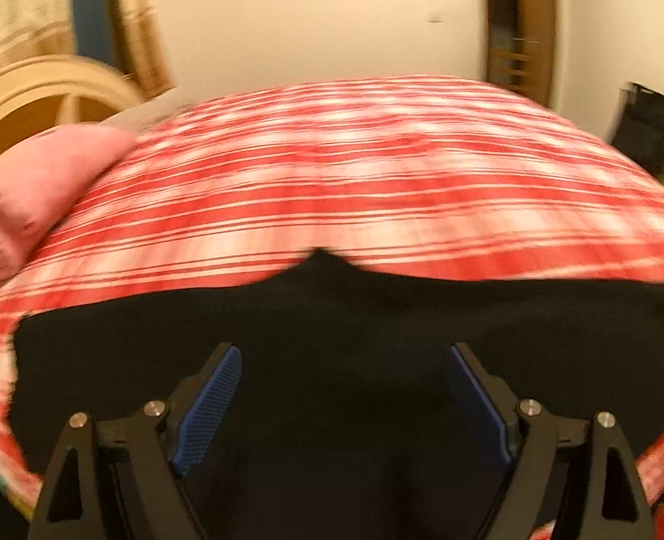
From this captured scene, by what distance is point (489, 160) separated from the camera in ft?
1.35

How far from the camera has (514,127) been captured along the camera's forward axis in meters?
0.55

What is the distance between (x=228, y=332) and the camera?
0.633 feet

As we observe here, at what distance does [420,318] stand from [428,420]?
71 millimetres

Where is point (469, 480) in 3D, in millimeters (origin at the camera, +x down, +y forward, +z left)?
(114, 118, -73)

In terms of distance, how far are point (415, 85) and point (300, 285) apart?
1.15 m

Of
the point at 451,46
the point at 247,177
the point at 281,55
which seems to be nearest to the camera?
the point at 247,177

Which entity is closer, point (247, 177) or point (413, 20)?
point (247, 177)

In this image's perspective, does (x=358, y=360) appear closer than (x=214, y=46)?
Yes

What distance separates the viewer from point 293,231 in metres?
0.31

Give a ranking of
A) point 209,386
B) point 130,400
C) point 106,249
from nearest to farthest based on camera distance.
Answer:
1. point 209,386
2. point 130,400
3. point 106,249

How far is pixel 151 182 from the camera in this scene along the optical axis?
18.93 inches

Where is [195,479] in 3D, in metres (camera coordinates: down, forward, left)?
(0.121, 0.127, 0.080)

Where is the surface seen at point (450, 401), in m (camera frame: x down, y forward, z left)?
(0.077, 0.152, -0.069)

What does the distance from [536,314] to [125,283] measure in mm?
394

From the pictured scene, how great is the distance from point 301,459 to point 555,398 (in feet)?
0.53

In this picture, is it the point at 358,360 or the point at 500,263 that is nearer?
the point at 358,360

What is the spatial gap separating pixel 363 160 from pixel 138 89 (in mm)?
1653

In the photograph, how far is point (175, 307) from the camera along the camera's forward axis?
0.682ft

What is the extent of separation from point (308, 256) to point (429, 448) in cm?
16.3

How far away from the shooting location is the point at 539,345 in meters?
0.17

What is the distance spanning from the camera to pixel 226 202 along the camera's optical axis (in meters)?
0.37

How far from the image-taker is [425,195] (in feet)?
1.14
